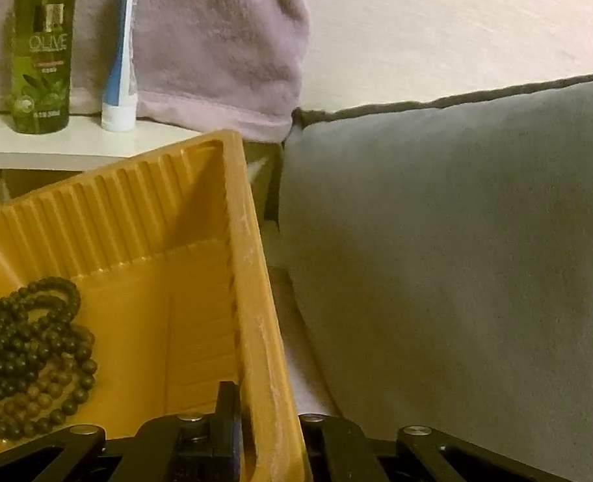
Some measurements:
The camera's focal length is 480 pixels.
Pixel column 236, row 191 to pixel column 318, row 361, how far, in millimetres? Tell me briefly.
approx 151 millimeters
Which is the closer of the two, pixel column 140, row 224 or pixel column 236, row 191? Answer in a sentence.
The nearer one is pixel column 236, row 191.
Does pixel column 154, row 344 lie farther from the camera than pixel column 318, row 361? (yes/no)
No.
Which is at less depth: pixel column 586, row 58 or pixel column 352, row 320? Tell me briefly.
Going with pixel column 352, row 320.
